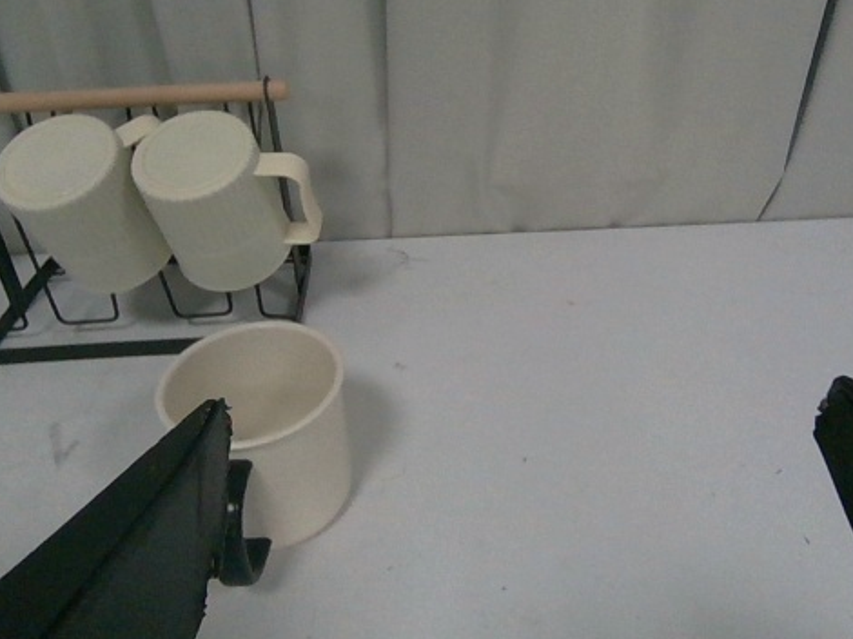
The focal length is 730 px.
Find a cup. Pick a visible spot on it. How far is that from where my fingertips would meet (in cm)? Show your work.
Where the fingertips would meet: at (492, 403), depth ≈ 10.0 cm
Cup: at (276, 369), depth ≈ 42.1 cm
Forward = object depth - fingertip depth = 42.1 - 10.0 = 32.1 cm
Right of the fingertips ≈ -10.1 cm
Down from the fingertips ≈ 5.2 cm
Distance = √(forward² + right² + down²) = √(32.1² + (-10.1)² + 5.2²) = 34.1 cm
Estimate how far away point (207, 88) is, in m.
0.492
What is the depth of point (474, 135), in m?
0.590
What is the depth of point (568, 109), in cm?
58.3
